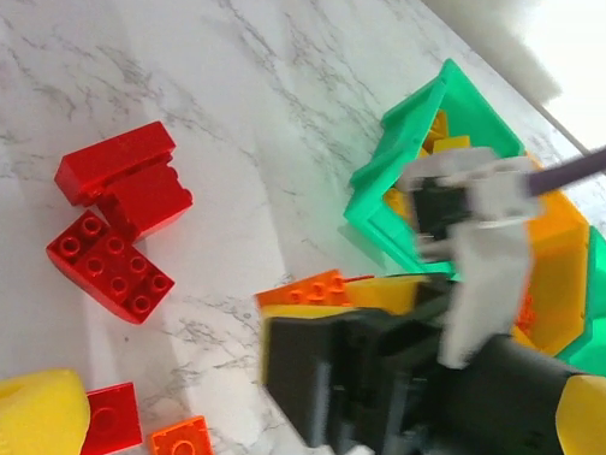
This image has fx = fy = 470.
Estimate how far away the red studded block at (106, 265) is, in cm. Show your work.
Real size ≈ 6.2 cm
Edge pixels: (64, 231), (155, 306)
Size in the image = √((155 - 64)² + (306 - 231)²) = 118 px
Distance = focal length · real size / size in the image = 470 · 6.2 / 118 = 24.7 cm
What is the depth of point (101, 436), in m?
0.230
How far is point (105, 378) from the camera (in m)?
0.257
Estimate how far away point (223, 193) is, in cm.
33.6
